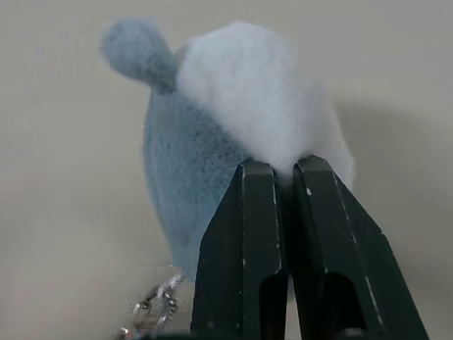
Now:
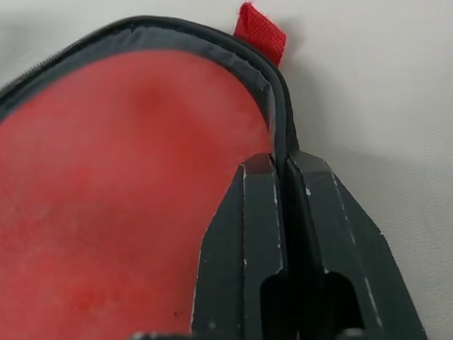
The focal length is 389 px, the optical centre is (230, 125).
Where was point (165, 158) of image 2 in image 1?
out of view
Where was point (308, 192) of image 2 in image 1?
on the gripper
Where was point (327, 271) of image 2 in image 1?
on the gripper
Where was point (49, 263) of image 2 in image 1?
out of view
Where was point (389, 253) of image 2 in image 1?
on the gripper
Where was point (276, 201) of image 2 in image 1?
on the gripper
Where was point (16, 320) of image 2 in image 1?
out of view
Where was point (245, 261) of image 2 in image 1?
on the gripper
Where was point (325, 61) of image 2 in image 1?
out of view
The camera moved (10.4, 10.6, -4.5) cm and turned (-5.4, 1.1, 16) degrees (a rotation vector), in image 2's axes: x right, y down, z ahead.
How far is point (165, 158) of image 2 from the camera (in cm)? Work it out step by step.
Same point in image 1: out of view, so can't triangulate
Depth by eye ≈ 12.4 cm
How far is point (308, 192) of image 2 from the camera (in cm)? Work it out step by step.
Same point in image 1: it moves with the camera, so can't triangulate
Depth by eye ≈ 7.2 cm
